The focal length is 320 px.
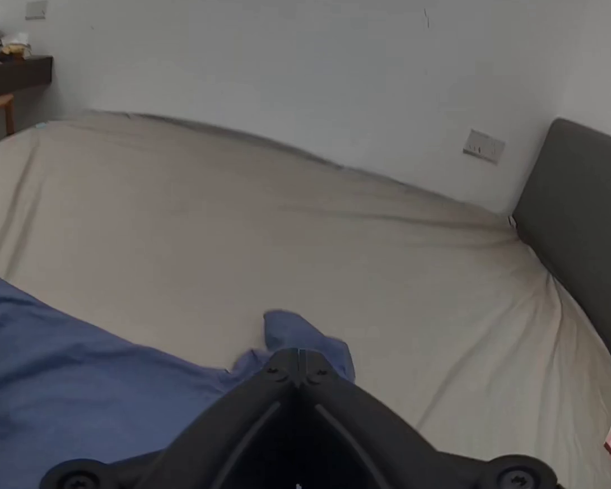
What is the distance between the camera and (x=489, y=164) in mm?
1169

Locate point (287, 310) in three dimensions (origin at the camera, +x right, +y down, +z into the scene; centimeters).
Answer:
(-2.9, 10.7, 51.0)

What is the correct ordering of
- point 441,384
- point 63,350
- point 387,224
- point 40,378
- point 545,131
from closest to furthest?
point 40,378 → point 63,350 → point 441,384 → point 387,224 → point 545,131

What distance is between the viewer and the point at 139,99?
3.776ft

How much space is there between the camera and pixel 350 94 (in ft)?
3.58

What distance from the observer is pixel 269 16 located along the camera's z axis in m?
0.95

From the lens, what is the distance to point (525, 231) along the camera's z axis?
3.606 ft

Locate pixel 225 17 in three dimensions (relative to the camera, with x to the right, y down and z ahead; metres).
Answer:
(-0.296, -0.840, 0.962)

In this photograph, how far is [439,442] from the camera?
356mm

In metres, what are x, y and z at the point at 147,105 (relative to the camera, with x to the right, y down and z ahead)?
(-0.677, -0.584, 1.163)

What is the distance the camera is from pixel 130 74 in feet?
3.58

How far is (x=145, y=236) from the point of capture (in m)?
0.56

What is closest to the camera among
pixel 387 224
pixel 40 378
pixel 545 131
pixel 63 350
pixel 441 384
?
pixel 40 378

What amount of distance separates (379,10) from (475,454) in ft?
4.12

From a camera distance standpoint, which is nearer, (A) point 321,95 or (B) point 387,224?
(B) point 387,224

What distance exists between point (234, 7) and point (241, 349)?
3.779 feet

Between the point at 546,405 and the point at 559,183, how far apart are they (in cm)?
87.7

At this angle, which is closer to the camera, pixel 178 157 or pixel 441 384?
pixel 441 384

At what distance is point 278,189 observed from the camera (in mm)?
888

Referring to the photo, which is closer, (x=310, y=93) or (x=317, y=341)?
(x=317, y=341)

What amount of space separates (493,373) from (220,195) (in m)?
0.72

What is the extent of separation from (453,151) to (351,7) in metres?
0.68

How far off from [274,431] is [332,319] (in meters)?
0.45
